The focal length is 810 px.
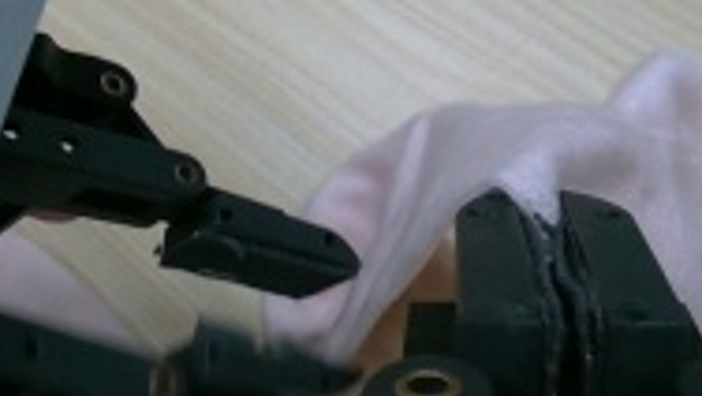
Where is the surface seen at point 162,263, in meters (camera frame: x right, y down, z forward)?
(-0.039, 0.014, 0.181)

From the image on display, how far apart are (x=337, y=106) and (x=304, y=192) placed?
0.03m

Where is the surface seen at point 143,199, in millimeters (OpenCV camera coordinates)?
(-40, 0, 169)

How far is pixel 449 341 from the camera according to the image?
8.6 centimetres

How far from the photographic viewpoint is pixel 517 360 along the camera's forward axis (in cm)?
7.5

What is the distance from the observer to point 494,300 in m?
0.08

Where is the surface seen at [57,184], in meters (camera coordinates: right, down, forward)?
(-0.053, -0.002, 0.159)

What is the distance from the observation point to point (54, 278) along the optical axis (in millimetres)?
247

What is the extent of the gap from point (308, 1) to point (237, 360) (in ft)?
0.51

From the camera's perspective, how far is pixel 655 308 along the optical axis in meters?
0.07

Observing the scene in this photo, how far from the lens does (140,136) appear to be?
0.17m

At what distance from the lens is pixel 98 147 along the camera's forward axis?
0.16 meters

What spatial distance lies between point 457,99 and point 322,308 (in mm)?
87

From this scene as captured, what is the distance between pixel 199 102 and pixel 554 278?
19.8 cm

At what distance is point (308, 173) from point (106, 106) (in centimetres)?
9.1

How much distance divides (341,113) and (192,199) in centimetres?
9.8

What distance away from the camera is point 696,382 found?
0.221 feet

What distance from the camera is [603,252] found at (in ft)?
0.28
